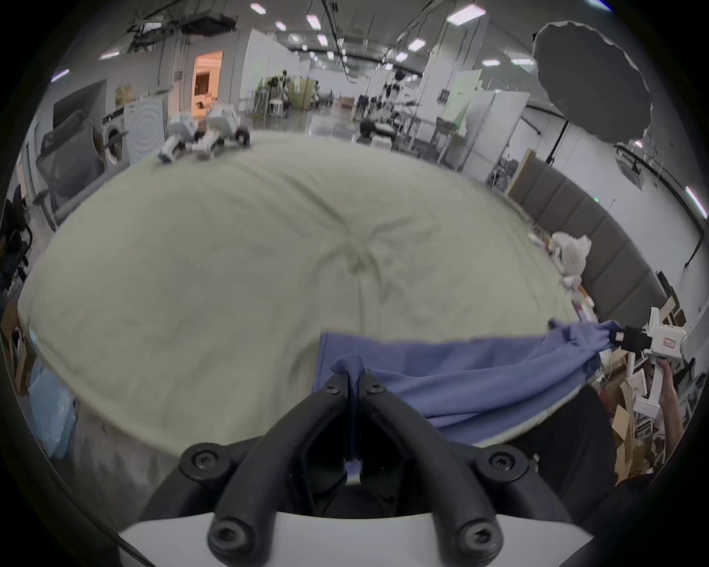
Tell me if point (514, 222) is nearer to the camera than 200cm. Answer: Yes
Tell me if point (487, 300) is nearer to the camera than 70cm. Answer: Yes
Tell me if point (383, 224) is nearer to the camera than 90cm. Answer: Yes
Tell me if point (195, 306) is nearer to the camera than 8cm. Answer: No
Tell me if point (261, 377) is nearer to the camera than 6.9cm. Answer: No
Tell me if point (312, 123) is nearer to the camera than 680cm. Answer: Yes
